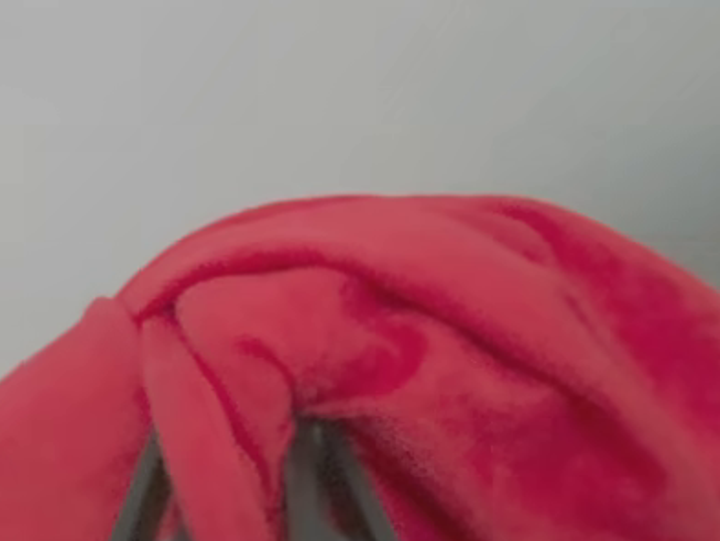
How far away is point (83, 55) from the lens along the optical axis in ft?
1.372

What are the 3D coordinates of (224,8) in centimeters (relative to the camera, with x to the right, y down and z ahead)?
(-6.7, -12.7, 43.9)

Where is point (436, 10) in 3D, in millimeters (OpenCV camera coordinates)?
(40, -140, 498)

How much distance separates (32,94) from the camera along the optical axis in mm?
417

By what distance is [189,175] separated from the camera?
0.488 metres

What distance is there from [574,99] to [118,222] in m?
0.298

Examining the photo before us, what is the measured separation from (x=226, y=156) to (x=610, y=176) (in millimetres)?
294

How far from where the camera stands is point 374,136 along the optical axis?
53.2 centimetres

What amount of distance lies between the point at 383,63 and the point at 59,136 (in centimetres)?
18.1

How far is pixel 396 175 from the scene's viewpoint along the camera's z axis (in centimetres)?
55.9

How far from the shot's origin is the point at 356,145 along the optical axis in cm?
53.1

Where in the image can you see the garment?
(552, 446)

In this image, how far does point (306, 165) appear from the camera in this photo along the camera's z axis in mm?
522

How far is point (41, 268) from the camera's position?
18.85 inches
